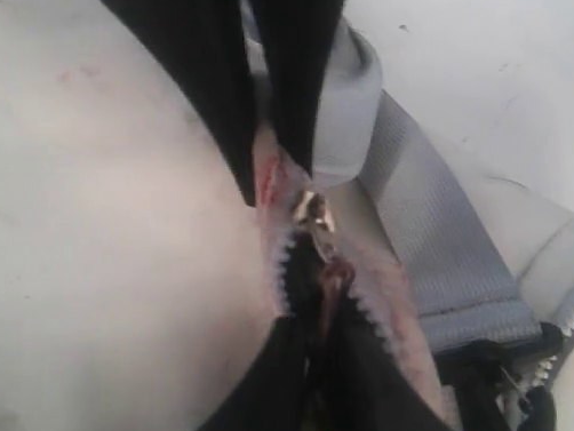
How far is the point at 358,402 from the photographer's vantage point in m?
0.084

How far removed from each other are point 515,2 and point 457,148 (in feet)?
0.383

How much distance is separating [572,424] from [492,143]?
146 mm

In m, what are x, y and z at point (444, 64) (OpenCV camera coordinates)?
(0.094, -0.091, 0.333)

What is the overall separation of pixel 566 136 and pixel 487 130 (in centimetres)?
4.3

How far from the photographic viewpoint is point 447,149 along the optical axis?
1.013 ft

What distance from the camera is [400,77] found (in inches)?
13.06

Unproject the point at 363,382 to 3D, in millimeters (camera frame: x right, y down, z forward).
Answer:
(12, 26, 88)

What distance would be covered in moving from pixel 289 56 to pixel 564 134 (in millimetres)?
229

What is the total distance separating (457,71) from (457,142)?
0.163 ft

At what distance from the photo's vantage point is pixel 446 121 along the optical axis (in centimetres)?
31.6

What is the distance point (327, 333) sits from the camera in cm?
10.8

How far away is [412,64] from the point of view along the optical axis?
33.5 centimetres

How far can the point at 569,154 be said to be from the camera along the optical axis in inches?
11.85

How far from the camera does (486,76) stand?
0.327 meters

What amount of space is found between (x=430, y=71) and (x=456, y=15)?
0.158ft

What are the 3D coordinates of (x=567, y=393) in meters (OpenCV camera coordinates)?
(0.126, 0.080, 0.251)

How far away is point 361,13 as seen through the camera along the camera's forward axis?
356 millimetres
